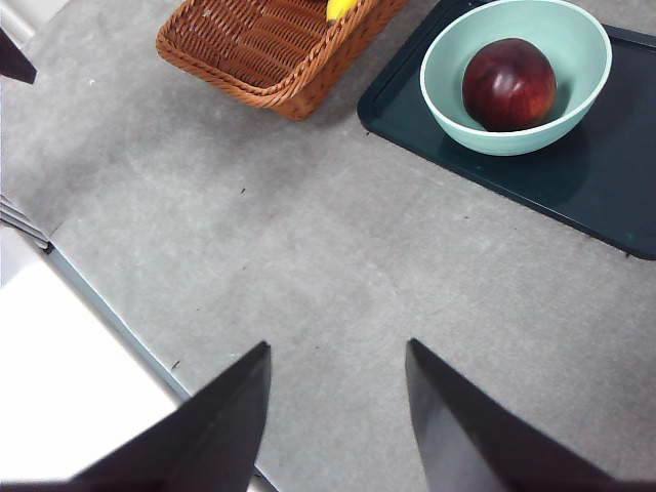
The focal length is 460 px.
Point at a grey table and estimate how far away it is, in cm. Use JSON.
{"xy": [308, 256], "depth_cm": 36.2}
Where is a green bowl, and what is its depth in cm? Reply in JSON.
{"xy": [443, 99], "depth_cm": 34.7}
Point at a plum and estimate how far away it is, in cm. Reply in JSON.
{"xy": [509, 82], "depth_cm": 30.5}
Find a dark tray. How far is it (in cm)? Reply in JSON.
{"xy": [604, 174], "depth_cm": 31.4}
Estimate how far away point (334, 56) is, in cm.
39.3
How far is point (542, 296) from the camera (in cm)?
29.7
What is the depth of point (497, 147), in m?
0.309
